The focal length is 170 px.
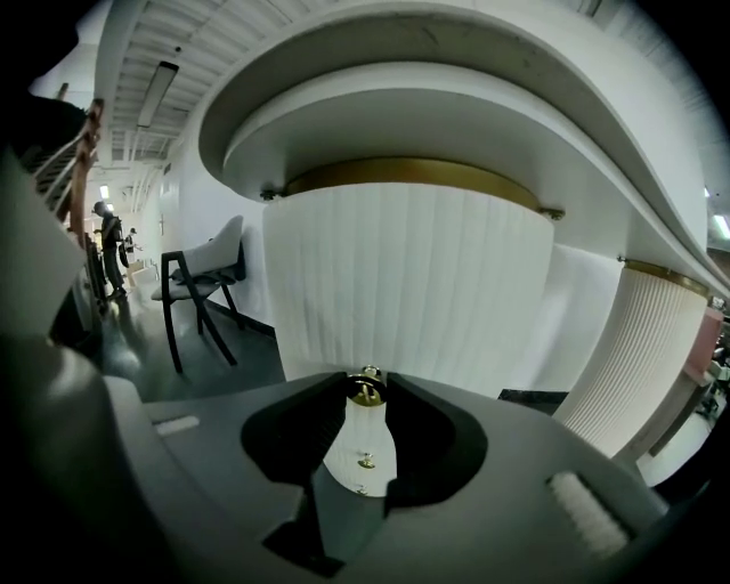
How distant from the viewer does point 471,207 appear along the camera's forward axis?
74 mm

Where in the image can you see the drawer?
[367, 428]

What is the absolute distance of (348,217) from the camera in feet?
0.292

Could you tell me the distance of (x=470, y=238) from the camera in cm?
8.0

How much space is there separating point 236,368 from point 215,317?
0.708 meters

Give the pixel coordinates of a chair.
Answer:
(203, 286)

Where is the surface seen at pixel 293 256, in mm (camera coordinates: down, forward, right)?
(-21, 105, -48)

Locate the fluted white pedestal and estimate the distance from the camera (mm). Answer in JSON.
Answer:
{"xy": [411, 275], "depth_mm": 92}

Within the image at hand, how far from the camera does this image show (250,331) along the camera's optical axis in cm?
104.6

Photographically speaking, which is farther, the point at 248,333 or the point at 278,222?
the point at 248,333

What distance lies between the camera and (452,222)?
0.079 metres

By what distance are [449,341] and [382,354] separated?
4.3 cm

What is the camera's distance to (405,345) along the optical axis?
101 mm

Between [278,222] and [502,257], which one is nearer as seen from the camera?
[502,257]

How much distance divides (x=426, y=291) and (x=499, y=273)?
4.4 centimetres

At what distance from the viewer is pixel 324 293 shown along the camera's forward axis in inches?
4.08

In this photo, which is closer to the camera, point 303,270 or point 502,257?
point 502,257

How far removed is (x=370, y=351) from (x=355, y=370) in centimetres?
1.9

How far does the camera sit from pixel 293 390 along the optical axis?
72 mm

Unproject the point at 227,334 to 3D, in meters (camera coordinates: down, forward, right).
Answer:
(0.316, 0.967, -0.971)
